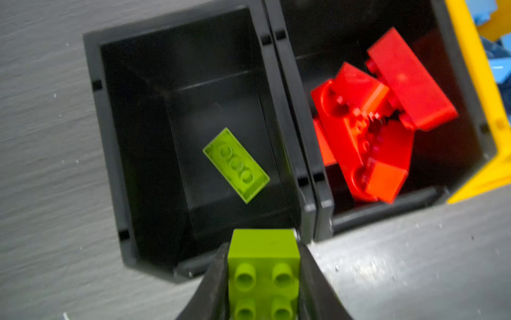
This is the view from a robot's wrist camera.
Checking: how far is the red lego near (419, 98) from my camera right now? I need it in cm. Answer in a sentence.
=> Its depth is about 11.4 cm.
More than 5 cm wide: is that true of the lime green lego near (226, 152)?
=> no
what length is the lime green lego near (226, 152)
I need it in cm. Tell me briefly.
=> close to 6.5 cm
